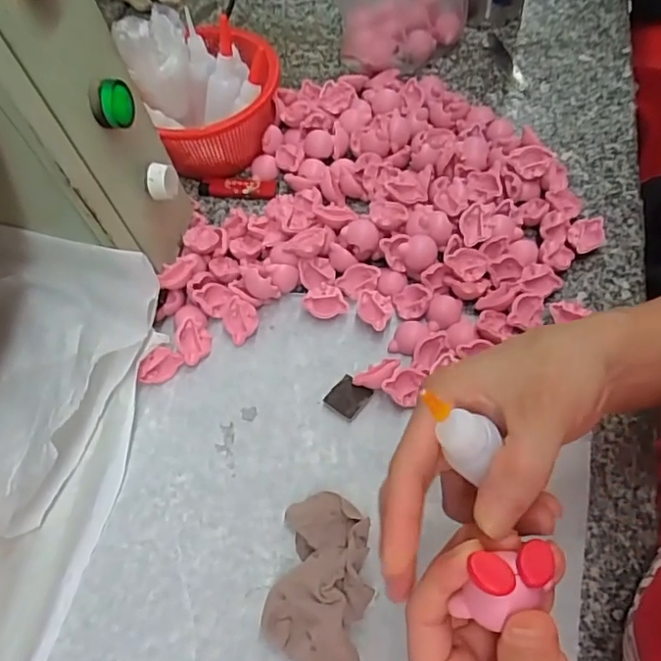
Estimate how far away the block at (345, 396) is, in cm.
41.8
